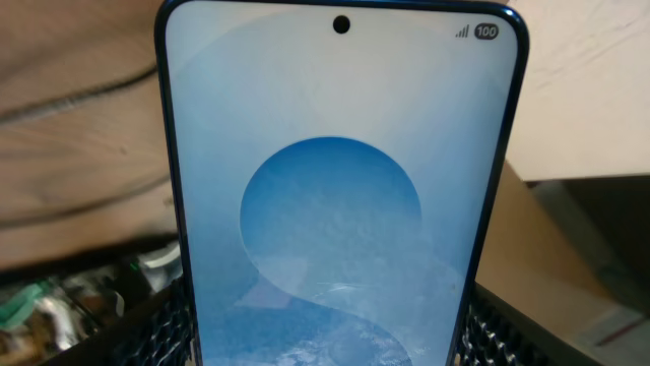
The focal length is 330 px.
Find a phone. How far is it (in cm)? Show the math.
Pixel: (339, 101)
Edges: (173, 183), (497, 183)
Apparent size = 497 - 173 = 324 px
True size ≈ 7.3 cm
Distance = focal length · true size / apparent size = 330 · 7.3 / 324 = 7.4 cm
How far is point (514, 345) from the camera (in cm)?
6.4
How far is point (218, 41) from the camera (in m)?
0.065
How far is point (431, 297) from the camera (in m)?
0.083
